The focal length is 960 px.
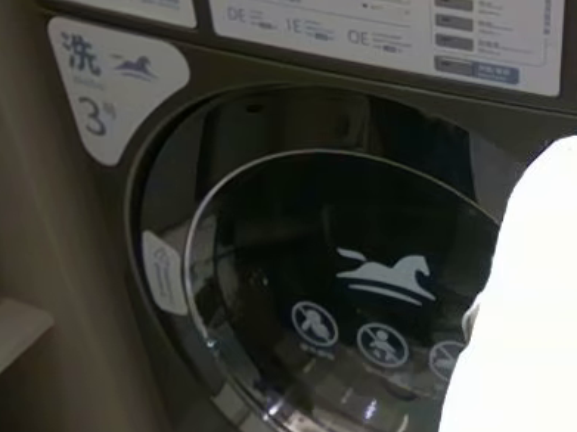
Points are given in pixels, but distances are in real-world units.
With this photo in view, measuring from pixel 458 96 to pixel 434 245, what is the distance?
17.1cm

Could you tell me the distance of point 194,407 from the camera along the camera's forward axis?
3.849 ft

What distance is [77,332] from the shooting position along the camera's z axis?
122.0cm

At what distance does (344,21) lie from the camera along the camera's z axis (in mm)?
725

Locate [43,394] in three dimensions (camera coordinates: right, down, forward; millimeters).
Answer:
(-312, 236, 1366)

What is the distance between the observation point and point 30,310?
4.048 feet

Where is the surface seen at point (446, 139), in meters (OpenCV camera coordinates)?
(0.124, -0.061, 0.751)

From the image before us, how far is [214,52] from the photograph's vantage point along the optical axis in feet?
2.672

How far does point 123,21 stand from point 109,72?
0.205 ft

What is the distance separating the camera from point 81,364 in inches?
49.91

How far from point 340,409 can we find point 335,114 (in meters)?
0.380

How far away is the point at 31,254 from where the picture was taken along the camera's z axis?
1163mm

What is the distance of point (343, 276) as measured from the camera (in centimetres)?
92.4

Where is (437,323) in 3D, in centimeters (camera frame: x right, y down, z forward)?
(14.0, 10.0, 89.3)

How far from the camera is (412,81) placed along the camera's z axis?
0.727m
